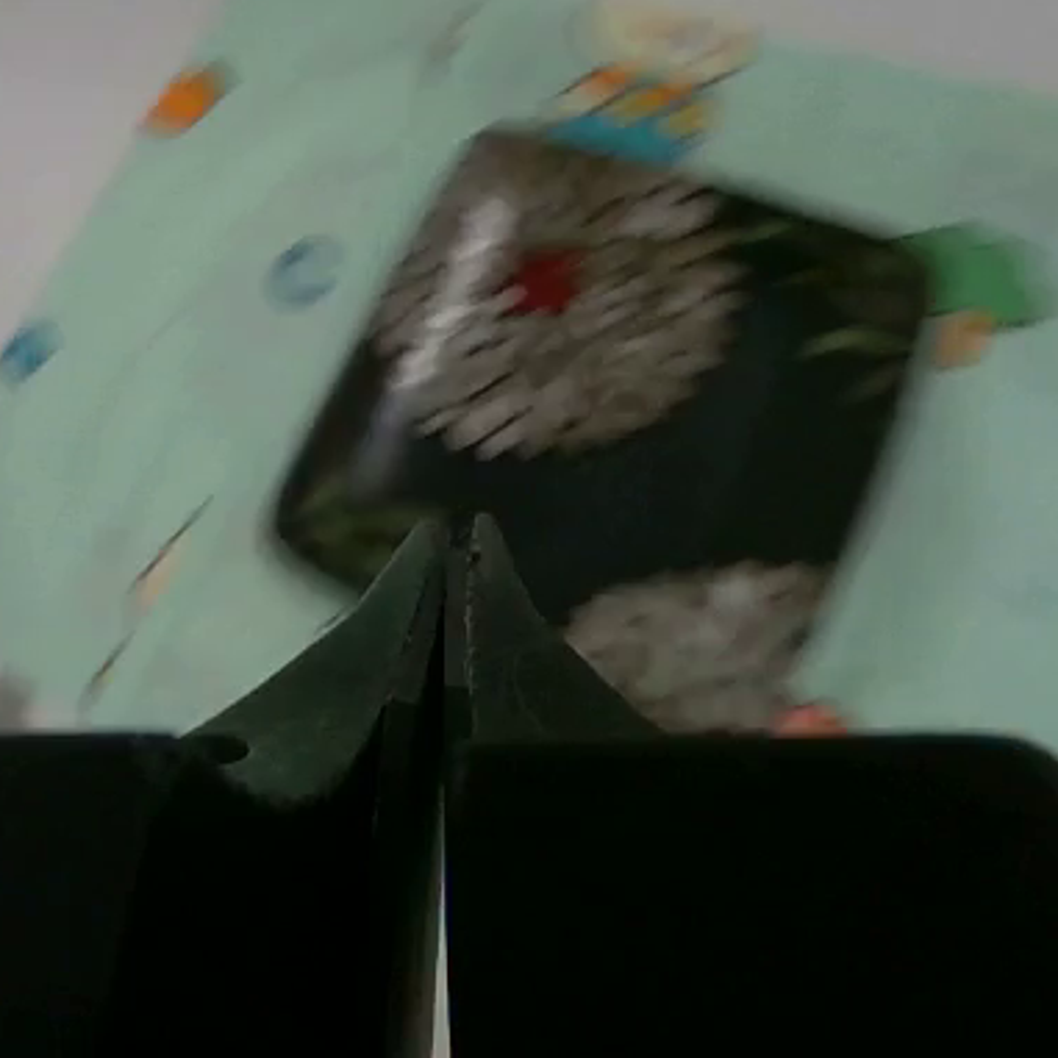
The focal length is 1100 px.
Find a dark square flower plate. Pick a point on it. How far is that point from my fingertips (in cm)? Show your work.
Where the fingertips would meet: pixel (458, 544), depth ≈ 14.9 cm
Dark square flower plate: pixel (642, 365), depth ≈ 39.0 cm
Ahead = object depth − fingertip depth = 39.0 − 14.9 = 24.1 cm
Right of the fingertips ≈ 5.7 cm
Down from the fingertips ≈ -3.2 cm
Distance = √(ahead² + right² + down²) = √(24.1² + 5.7² + (-3.2)²) = 25.0 cm
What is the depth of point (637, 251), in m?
0.405
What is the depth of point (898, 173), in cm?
40.1
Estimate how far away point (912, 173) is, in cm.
40.0
